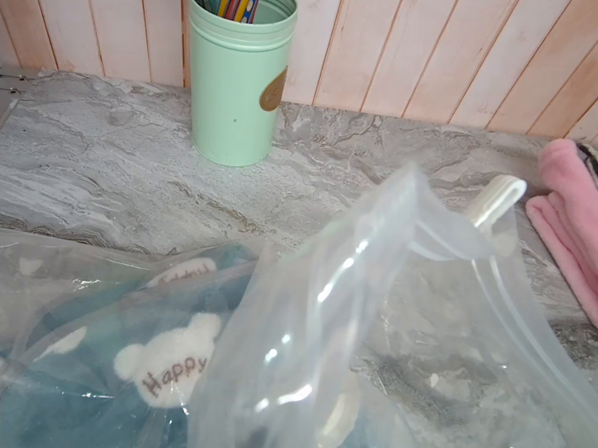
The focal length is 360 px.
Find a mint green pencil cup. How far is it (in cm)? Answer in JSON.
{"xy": [239, 52], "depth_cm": 32.5}
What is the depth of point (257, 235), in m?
0.372
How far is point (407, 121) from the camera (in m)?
0.509
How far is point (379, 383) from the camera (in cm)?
29.0
